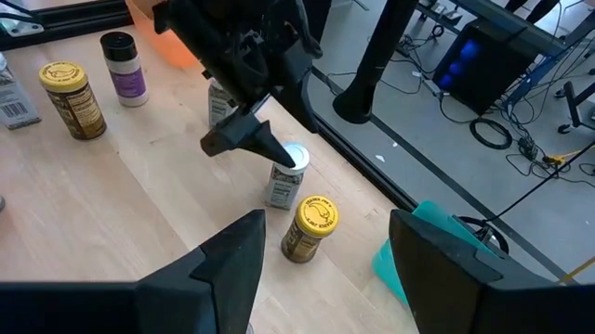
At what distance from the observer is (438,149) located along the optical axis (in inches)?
73.95

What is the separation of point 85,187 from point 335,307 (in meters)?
0.37

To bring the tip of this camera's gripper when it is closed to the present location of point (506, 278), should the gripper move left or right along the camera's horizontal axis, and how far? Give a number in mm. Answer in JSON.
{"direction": "right", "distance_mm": 30}

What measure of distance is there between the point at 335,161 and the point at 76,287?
50.6 centimetres

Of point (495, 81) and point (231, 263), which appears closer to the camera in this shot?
point (231, 263)

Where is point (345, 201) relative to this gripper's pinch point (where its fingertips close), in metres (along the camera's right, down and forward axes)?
(0.064, 0.036, 0.379)

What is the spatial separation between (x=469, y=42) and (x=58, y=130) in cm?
233.0

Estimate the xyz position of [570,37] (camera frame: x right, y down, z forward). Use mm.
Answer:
(1746, -842, 1922)

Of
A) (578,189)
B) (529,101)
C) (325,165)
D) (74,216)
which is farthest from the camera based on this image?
(529,101)

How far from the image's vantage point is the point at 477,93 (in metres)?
2.14

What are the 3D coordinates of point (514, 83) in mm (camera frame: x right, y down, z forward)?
(1503, -595, 2078)

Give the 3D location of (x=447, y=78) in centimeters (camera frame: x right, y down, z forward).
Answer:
(111.1, -67.2, 223.7)

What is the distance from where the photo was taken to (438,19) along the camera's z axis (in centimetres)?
249.5

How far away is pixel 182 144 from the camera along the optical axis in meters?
0.48

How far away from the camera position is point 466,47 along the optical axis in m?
2.05

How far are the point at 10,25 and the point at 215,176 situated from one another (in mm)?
458

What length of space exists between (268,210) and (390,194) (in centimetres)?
20.9

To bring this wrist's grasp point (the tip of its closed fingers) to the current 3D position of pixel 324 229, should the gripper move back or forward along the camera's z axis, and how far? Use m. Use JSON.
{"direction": "forward", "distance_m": 0.222}

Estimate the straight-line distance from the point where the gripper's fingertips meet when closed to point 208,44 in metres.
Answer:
0.26

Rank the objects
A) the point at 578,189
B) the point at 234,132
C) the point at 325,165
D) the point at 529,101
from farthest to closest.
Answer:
the point at 529,101
the point at 578,189
the point at 325,165
the point at 234,132

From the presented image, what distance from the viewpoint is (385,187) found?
0.51 metres

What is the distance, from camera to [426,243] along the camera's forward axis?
0.08 m

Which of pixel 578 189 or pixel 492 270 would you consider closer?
pixel 492 270

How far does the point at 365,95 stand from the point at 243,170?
1.44m

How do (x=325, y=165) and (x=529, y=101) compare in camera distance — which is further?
(x=529, y=101)

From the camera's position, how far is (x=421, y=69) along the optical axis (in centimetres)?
240.6

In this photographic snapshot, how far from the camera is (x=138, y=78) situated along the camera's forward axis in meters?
0.48
